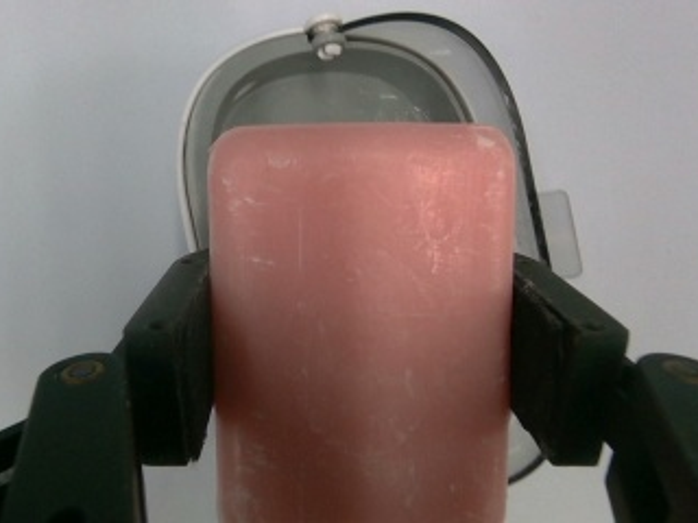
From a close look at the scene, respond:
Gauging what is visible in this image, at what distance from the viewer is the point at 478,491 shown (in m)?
0.083

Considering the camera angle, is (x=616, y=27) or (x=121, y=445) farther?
(x=616, y=27)

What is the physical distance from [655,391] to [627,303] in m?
0.130

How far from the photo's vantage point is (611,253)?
0.587ft

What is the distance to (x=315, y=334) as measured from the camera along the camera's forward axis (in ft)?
0.253

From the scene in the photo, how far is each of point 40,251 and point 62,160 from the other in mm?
33

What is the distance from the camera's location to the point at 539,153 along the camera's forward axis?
176mm

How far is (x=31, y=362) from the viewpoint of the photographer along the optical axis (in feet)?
0.516

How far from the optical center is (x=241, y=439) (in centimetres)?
8.1

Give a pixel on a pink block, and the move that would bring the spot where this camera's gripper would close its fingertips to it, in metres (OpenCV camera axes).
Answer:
[360, 327], offset (0.001, 0.004, -0.036)

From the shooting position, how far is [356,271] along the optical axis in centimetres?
7.6

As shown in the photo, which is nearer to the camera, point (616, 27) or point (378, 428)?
point (378, 428)

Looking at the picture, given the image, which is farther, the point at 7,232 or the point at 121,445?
the point at 7,232

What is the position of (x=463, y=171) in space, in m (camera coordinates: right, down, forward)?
(0.018, -0.014, 0.077)

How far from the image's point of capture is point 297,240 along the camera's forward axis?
0.076m

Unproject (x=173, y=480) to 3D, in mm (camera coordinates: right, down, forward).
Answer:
(-62, 77, 162)

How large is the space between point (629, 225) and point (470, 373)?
132 mm
